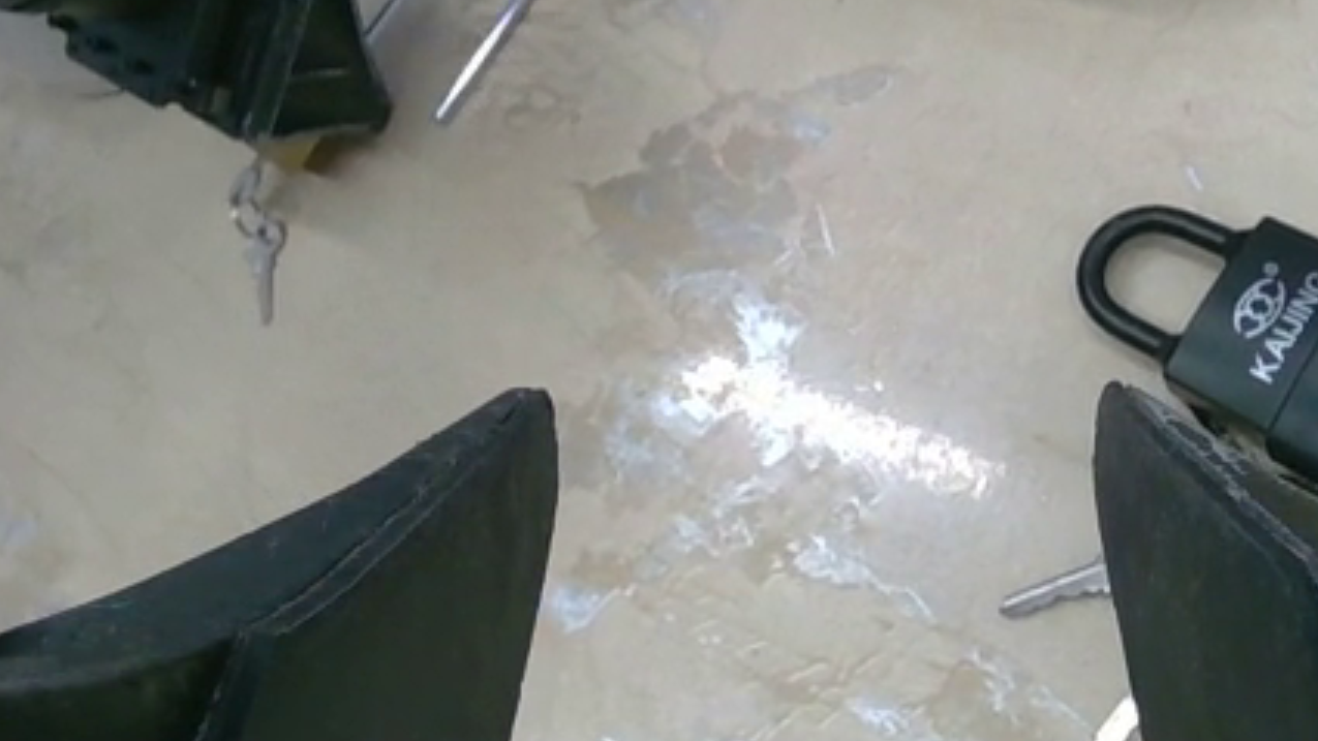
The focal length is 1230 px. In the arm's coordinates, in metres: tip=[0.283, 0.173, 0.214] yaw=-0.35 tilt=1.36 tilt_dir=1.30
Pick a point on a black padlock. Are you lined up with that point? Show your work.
Black padlock: at (1291, 354)
Where the gripper would land, going straight down: (1094, 663)
Error right in the image: about 0.060 m
Error up in the image: about 0.066 m
Image right, in the arm's axes = (cos(yaw), sin(yaw)) = (cos(-0.35), sin(-0.35)) = (0.939, -0.343)
Image up, in the arm's axes = (-sin(yaw), cos(yaw)) = (0.343, 0.939)
Move = error right * image right + error up * image up = 0.060 * (0.939, -0.343) + 0.066 * (0.343, 0.939) = (0.079, 0.041) m
Goal = tip + move = (0.283, 0.173) + (0.079, 0.041) = (0.362, 0.214) m
Distance to move = sqrt(0.079^2 + 0.041^2) = 0.089 m
Lined up (within 0.02 m)? 0.089 >= 0.02, so no
